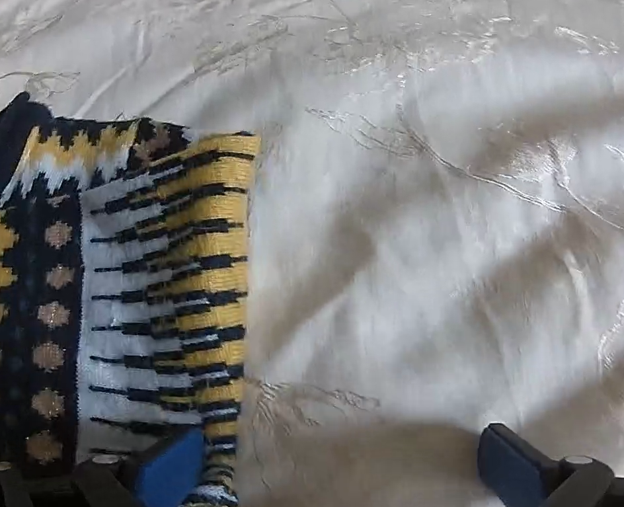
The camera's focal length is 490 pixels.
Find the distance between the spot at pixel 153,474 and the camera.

Around 95 mm.

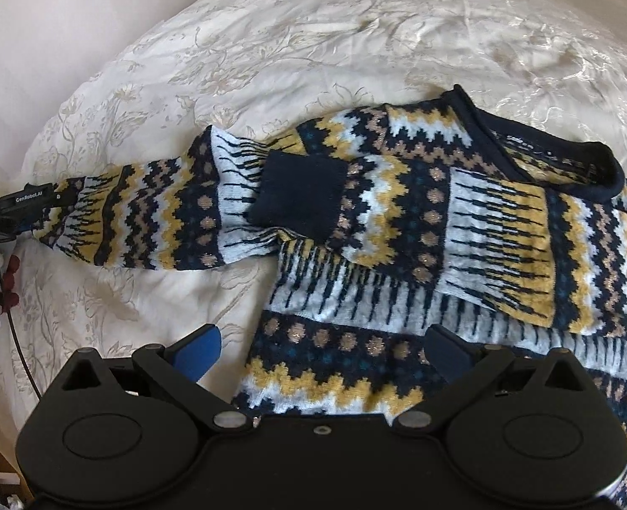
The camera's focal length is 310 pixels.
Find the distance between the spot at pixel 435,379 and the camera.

Around 164 mm.

